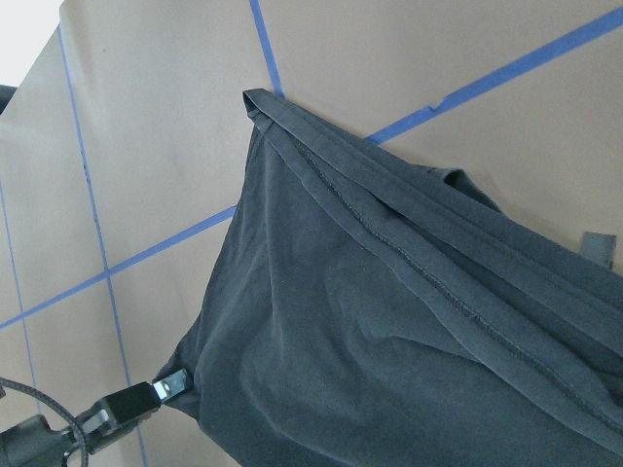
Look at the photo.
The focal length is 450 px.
Comparing point (499, 101) with point (288, 281), the object at greater depth is point (288, 281).
Of point (337, 284) and point (566, 302), the shallower in depth is point (566, 302).
The camera sees point (424, 273) at a depth of 31.4 cm.
